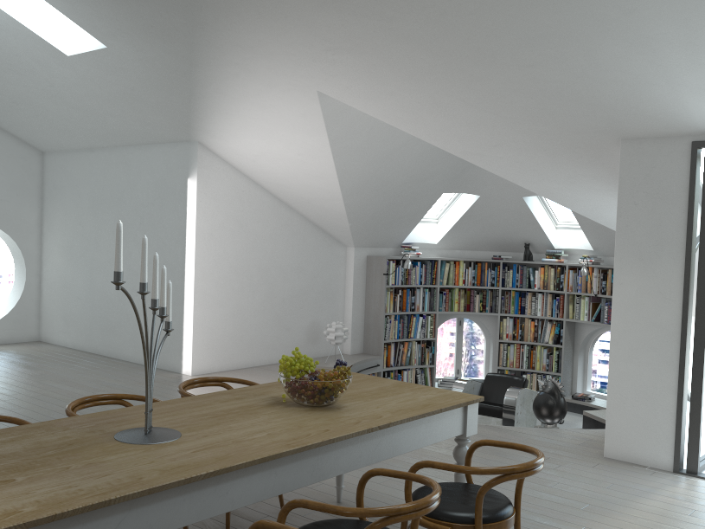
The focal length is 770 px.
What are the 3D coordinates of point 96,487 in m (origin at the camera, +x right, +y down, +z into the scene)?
(-0.83, 0.72, 2.49)

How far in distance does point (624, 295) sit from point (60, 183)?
7.62 meters

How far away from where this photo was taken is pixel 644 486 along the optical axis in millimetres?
5239

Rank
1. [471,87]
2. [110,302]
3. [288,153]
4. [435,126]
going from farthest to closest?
[110,302] > [288,153] > [435,126] > [471,87]

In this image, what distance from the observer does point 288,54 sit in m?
6.15

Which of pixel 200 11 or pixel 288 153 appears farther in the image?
pixel 288 153

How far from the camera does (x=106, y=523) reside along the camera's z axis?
2.42 metres

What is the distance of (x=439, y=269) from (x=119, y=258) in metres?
8.58

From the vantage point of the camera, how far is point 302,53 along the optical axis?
6060mm

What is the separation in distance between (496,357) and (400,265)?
197 centimetres

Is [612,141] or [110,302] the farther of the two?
[110,302]

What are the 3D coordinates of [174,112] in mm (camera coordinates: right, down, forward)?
(-1843, -1566, 7953)

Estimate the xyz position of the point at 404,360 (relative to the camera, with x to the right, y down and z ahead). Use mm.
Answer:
(736, 1360, 10843)

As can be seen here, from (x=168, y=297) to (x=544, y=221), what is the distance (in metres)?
8.09

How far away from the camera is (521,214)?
1045cm

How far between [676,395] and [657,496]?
2.85ft

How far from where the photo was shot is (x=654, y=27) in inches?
180

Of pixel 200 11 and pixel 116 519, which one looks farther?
pixel 200 11

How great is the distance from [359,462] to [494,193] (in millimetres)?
7222

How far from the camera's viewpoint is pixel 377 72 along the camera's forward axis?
5.99 m

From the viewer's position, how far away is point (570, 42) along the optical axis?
494 cm

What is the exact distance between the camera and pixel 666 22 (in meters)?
4.50

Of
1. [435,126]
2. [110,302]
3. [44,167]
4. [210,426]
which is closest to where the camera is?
[210,426]
